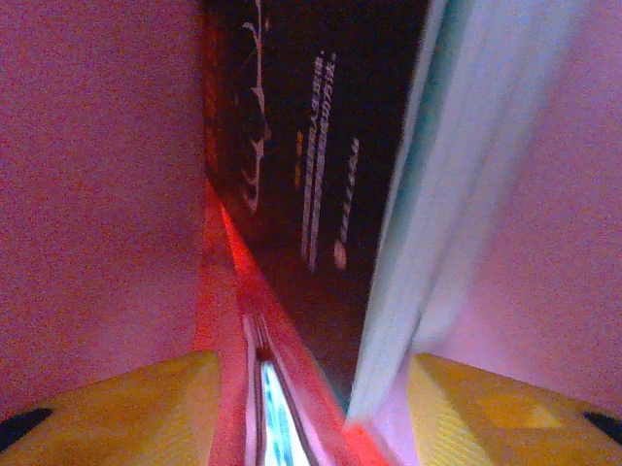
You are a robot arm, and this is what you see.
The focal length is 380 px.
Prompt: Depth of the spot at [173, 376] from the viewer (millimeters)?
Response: From where the picture was taken, the spot at [173, 376] is about 76 millimeters away.

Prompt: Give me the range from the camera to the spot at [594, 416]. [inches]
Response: The depth of the spot at [594, 416] is 2.5 inches.

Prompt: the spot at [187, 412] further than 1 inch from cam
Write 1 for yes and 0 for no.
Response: 1

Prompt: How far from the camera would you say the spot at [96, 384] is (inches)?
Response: The spot at [96, 384] appears at a camera distance of 2.8 inches.

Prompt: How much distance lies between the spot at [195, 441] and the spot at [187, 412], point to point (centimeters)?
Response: As the crow flies, the spot at [195, 441] to the spot at [187, 412] is 1.0 centimeters.

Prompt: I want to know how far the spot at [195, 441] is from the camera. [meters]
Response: The camera sees the spot at [195, 441] at a depth of 0.077 meters.

